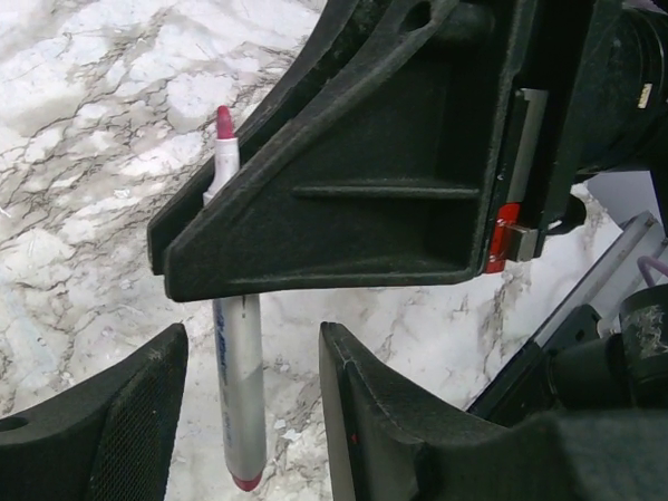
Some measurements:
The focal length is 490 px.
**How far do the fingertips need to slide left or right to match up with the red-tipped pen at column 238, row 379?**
Left 0.3 cm

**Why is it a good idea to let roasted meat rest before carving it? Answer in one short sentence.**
Resting helps the meat hold on to its juices when it is cut.

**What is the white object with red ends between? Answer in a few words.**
The black gripper jaws

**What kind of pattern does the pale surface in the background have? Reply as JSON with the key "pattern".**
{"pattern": "marbled, with grey veins"}

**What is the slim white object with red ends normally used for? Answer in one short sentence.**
It is normally used for writing or drawing.

